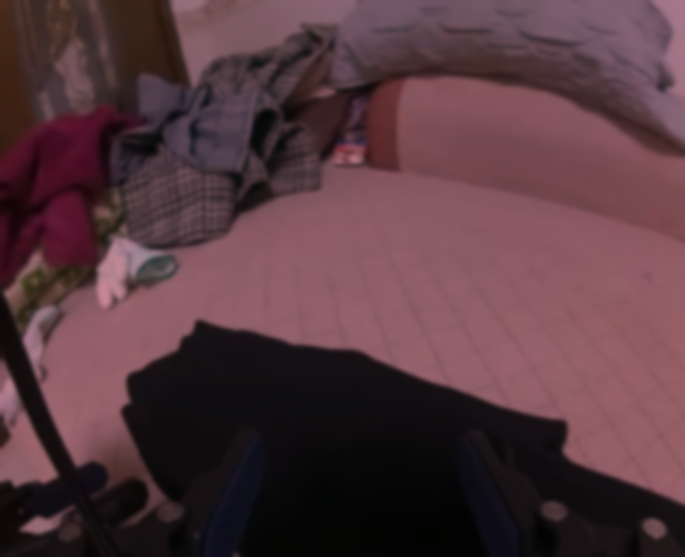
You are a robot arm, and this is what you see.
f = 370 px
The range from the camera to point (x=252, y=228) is 0.52 meters.
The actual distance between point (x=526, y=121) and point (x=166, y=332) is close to 0.58 meters.
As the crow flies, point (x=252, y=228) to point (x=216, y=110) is 0.24 meters.
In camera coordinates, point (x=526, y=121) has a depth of 0.49 meters.
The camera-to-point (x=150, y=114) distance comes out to 0.55 meters.
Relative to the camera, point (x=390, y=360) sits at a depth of 0.28 meters.
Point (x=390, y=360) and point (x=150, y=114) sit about 0.59 meters from each other.
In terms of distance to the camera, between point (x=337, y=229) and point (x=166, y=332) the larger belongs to point (x=337, y=229).
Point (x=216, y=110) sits 0.56 meters from the camera.
